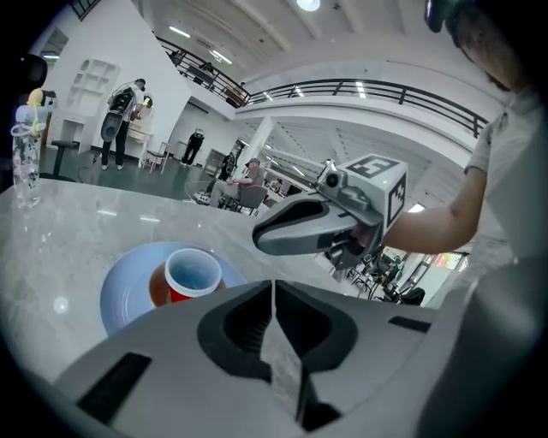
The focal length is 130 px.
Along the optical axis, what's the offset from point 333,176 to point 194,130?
338 centimeters
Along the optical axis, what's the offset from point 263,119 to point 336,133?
-77 centimeters
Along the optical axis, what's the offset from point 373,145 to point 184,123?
146 centimeters
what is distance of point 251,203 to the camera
204 centimeters
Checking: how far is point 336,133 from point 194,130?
442 centimeters
